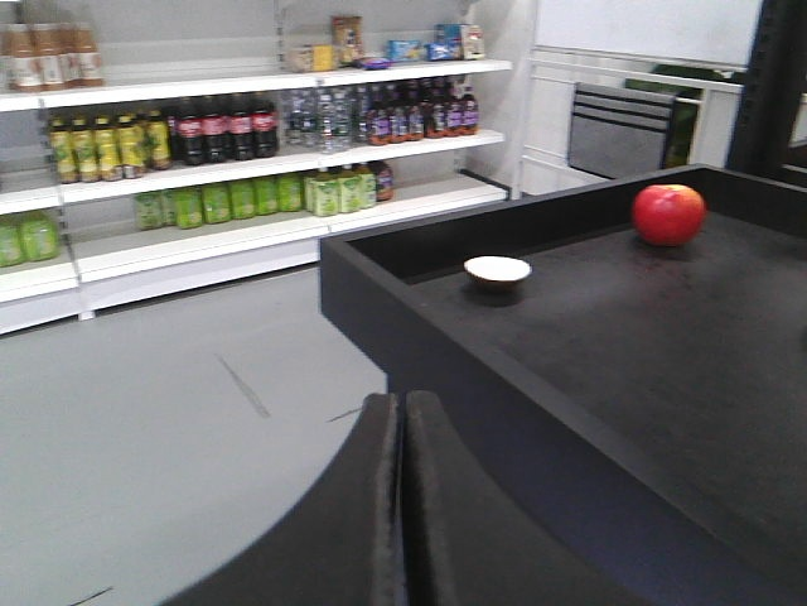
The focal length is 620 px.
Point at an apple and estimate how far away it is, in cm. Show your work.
Location: (668, 211)
Edges: (668, 184), (668, 245)
Size in pixels = 245 - 184 = 61 px
True size: about 8.6 cm
Depth = focal length * true size / size in pixels = 620 * 8.6 / 61 = 87.4 cm
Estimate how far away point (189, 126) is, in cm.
233.8
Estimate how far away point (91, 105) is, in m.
2.302
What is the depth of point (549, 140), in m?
2.623
